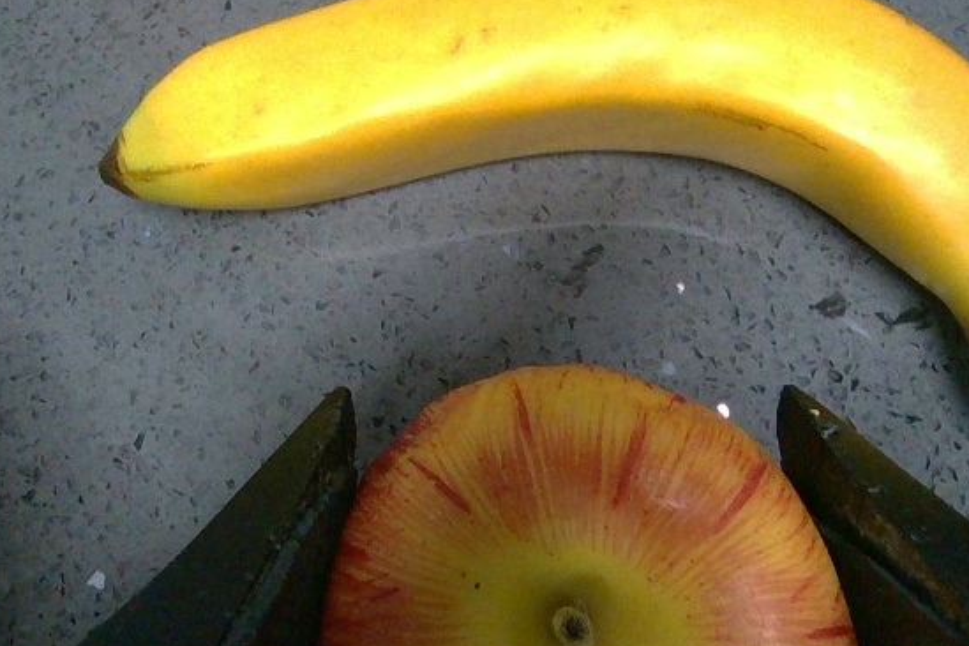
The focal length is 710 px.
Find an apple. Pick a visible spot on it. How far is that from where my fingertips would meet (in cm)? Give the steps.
Where the fingertips would meet: pixel (549, 402), depth ~ 10.2 cm
Apple: pixel (578, 528), depth ~ 7.1 cm
Ahead = object depth - fingertip depth = 7.1 - 10.2 = -3.1 cm
Right of the fingertips ~ 0.0 cm
Down from the fingertips ~ 0.6 cm
Straight-line distance = sqrt(ahead**2 + right**2 + down**2) = sqrt((-3.1)**2 + 0.0**2 + 0.6**2) = 3.2 cm
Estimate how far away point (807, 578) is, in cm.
7.1
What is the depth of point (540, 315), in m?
0.148
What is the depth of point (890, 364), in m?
0.142
